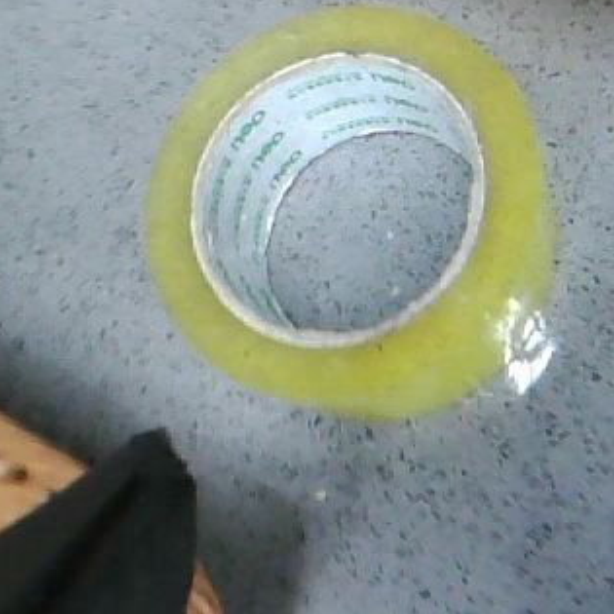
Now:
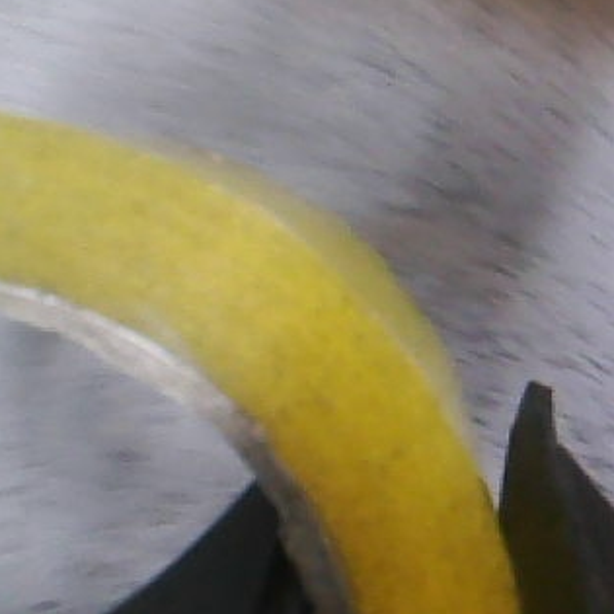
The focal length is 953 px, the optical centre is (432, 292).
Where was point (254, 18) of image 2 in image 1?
out of view
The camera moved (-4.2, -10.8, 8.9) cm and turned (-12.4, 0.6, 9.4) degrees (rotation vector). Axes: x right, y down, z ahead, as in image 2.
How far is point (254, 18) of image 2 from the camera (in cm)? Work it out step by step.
Match in image 1: out of view, so can't triangulate
Depth by eye ~ 21.2 cm
